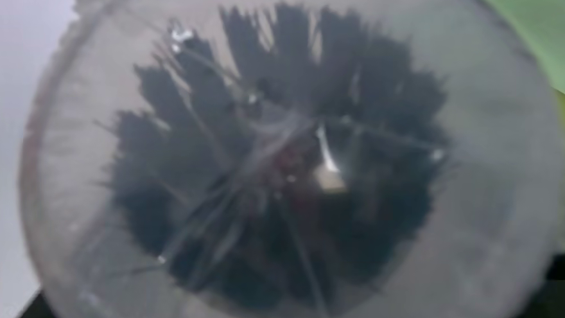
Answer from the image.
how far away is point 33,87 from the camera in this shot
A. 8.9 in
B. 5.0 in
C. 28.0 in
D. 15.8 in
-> A. 8.9 in
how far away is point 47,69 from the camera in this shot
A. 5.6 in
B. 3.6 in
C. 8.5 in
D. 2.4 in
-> C. 8.5 in
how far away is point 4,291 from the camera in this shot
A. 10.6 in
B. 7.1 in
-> B. 7.1 in
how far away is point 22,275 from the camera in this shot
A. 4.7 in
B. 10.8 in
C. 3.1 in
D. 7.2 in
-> D. 7.2 in
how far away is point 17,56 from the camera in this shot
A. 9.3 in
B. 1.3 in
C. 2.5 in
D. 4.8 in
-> A. 9.3 in
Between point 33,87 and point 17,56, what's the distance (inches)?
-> 1.1 in
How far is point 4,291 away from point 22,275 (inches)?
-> 0.4 in
